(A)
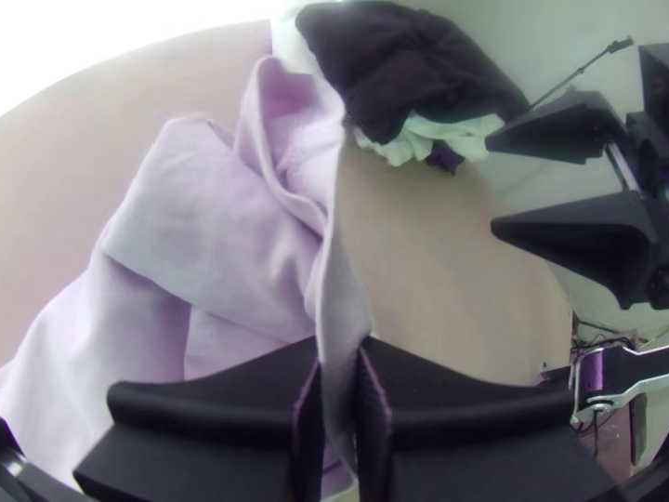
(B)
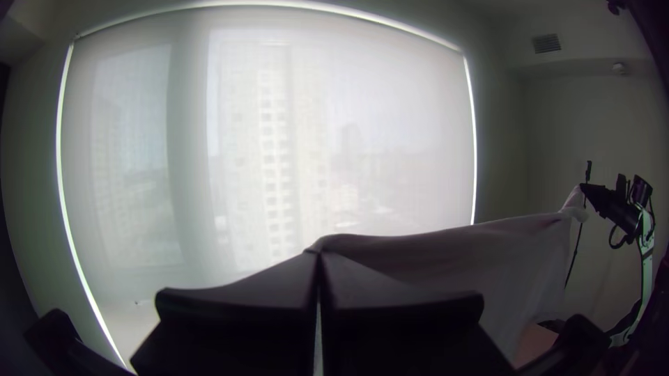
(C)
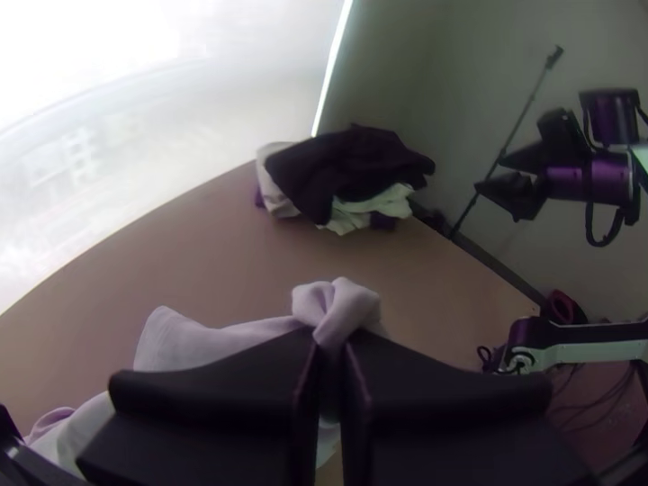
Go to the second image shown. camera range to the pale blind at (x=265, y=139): 0.75 meters.
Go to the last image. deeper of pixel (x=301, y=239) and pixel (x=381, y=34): Pixel (x=381, y=34).
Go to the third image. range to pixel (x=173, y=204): 0.55 meters.
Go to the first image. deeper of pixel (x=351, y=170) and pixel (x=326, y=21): Pixel (x=351, y=170).
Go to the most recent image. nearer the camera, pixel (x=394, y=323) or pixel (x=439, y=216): Pixel (x=394, y=323).
